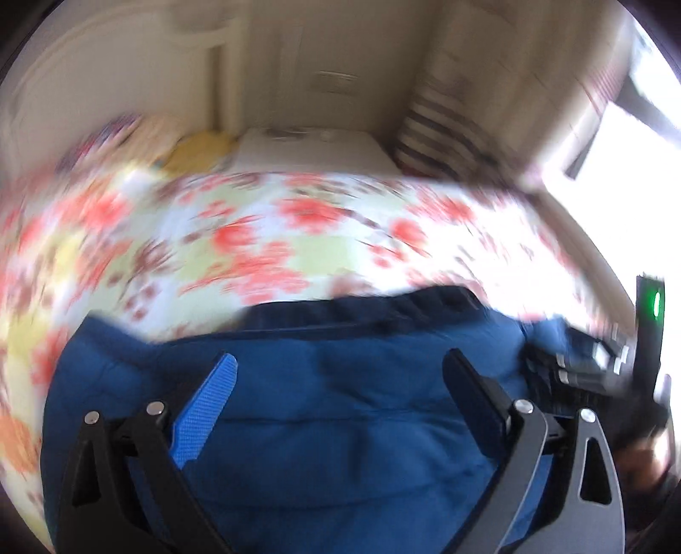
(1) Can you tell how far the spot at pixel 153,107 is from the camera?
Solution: 64.3 cm.
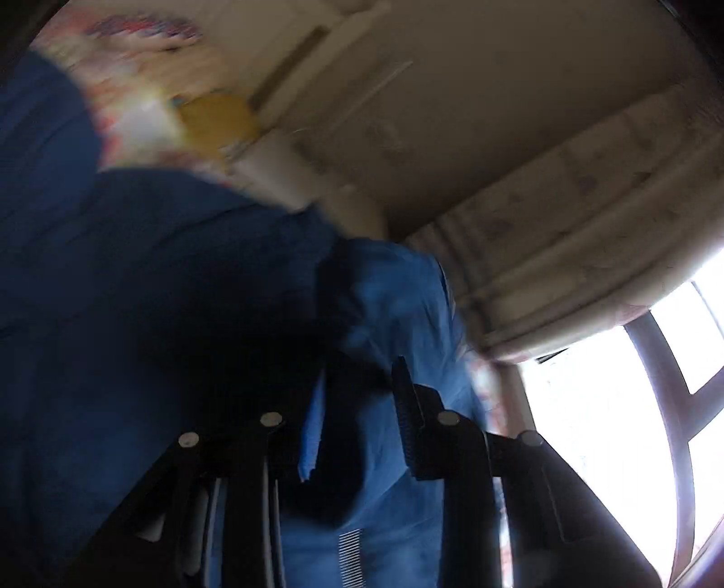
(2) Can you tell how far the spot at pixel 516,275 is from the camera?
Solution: 67.9 cm.
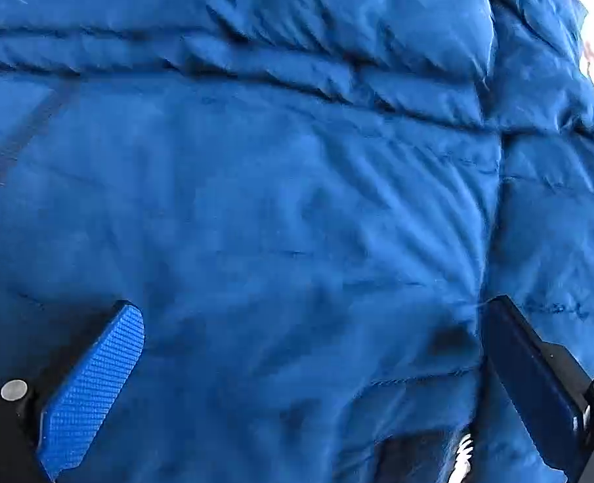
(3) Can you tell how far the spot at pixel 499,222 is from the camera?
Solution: 12.5 cm.
